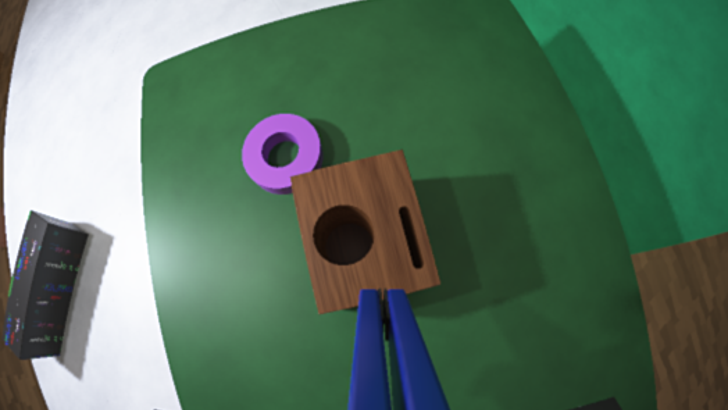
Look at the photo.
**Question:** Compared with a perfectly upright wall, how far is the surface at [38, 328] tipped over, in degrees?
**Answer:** 0 deg.

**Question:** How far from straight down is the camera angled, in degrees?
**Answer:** 14 deg.

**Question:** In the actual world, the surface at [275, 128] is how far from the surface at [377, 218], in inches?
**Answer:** 5 inches.

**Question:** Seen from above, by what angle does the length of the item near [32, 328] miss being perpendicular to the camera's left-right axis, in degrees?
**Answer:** 22 deg.

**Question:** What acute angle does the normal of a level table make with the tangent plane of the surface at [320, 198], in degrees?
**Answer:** 90 deg.

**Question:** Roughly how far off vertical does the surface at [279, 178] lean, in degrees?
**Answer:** 90 deg.

